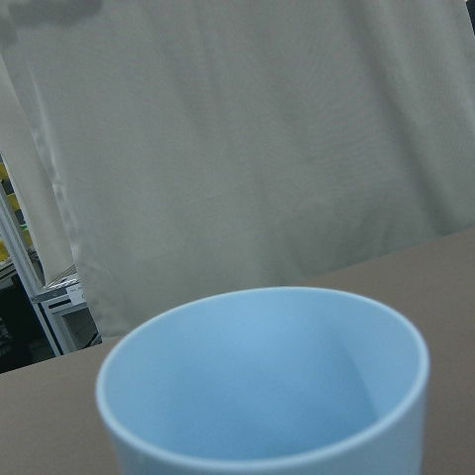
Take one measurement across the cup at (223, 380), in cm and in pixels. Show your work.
Physical size ≈ 9.2 cm
Endpoints: (97, 380), (427, 380)
Apparent size = 427 - 97 = 330 px
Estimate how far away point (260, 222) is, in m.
1.082
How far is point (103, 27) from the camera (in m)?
1.013
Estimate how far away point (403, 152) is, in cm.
104.6
